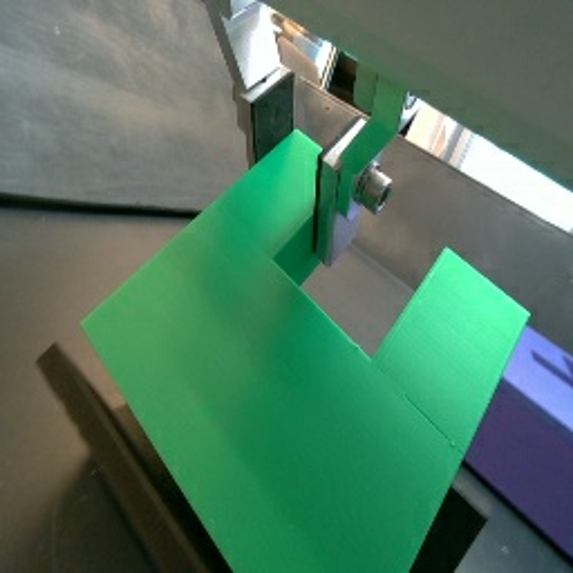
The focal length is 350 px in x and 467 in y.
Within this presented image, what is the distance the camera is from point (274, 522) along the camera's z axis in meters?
0.084

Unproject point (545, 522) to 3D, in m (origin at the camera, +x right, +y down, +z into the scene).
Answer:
(0.158, 0.106, 0.207)

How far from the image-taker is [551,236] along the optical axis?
1.473 feet

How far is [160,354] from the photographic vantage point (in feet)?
0.336

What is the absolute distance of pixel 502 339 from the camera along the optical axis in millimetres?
104

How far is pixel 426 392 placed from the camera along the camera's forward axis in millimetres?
97

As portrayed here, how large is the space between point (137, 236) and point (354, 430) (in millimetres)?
221

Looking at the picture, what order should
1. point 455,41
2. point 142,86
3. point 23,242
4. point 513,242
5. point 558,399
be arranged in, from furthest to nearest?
point 513,242
point 142,86
point 558,399
point 23,242
point 455,41

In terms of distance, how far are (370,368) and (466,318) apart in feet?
0.111

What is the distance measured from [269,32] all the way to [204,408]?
0.101 meters

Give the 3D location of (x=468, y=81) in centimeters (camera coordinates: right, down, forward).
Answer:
(3.3, -2.7, 6.1)

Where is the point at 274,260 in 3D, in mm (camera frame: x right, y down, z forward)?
(-2, -7, 120)

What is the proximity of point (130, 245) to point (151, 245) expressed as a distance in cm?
1.7

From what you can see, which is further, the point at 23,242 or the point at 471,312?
the point at 23,242

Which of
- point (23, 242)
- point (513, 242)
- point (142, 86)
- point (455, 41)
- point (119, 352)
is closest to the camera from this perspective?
point (455, 41)

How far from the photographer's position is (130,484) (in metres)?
0.082

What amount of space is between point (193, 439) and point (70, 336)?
0.103m

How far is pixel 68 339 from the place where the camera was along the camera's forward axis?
160mm

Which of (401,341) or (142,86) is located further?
(142,86)

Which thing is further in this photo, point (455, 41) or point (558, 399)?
point (558, 399)

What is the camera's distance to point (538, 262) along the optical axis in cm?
45.6

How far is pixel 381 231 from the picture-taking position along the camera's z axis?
21.60 inches
